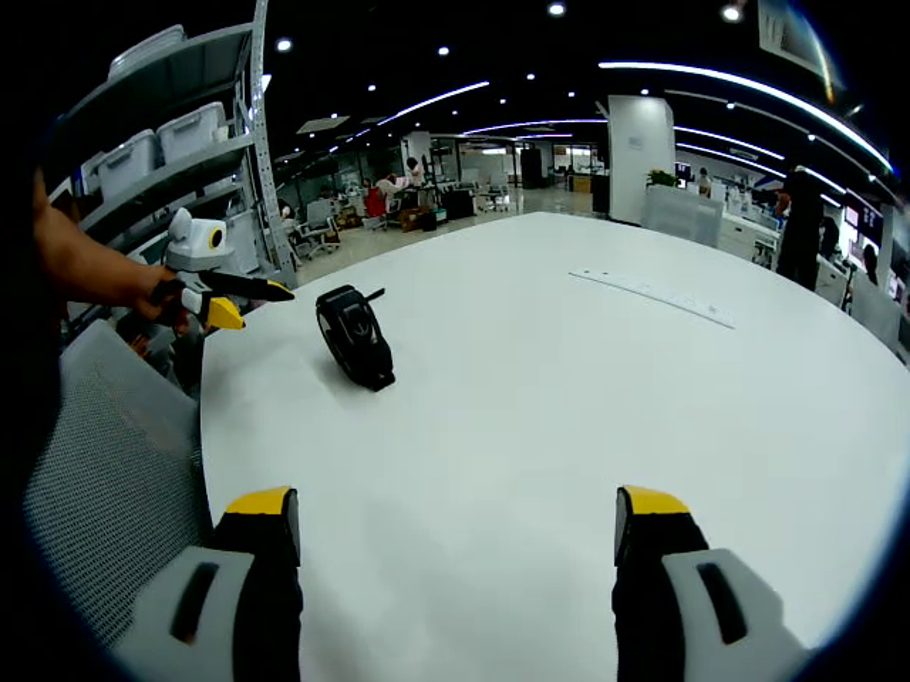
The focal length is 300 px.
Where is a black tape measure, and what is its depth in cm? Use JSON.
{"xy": [346, 318], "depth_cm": 25.8}
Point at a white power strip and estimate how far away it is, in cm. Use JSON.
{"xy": [623, 283], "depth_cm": 43.8}
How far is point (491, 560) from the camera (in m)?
0.141
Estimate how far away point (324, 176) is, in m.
5.136
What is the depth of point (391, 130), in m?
5.038
